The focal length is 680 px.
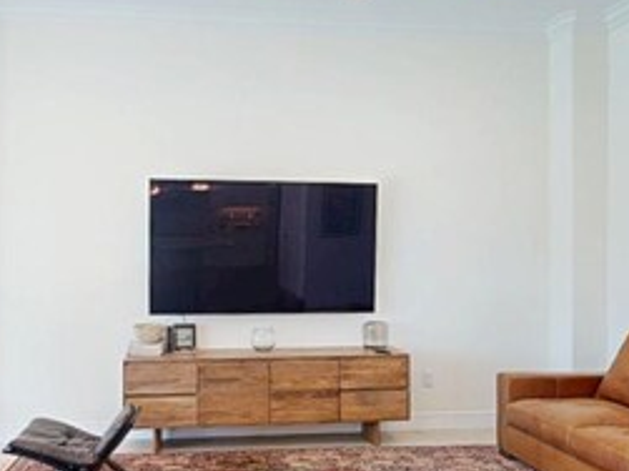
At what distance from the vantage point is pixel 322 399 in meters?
4.37

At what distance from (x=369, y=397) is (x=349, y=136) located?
1823mm

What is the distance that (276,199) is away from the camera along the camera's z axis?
184 inches

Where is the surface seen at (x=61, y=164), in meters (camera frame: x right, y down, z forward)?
(-1.73, -0.48, 4.48)

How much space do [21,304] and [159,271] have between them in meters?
0.96

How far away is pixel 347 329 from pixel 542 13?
102 inches

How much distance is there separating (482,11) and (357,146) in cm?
123

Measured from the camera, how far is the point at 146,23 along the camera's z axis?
4581 mm

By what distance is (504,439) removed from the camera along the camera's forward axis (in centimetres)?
425

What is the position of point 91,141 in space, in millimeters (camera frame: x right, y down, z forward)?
(-1533, -637, 4526)

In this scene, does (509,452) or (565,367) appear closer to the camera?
(509,452)

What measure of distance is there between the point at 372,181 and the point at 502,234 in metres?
1.05

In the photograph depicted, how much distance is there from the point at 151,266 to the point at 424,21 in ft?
8.44

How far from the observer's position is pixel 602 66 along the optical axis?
16.7 feet

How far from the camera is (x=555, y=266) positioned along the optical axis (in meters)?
5.15

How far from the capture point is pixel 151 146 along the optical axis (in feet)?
15.1

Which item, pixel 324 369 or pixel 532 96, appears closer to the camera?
pixel 324 369

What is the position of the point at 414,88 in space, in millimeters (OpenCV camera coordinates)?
(697, -1050, 5016)

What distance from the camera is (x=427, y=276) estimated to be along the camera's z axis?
5.00m

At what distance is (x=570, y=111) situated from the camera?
16.5ft
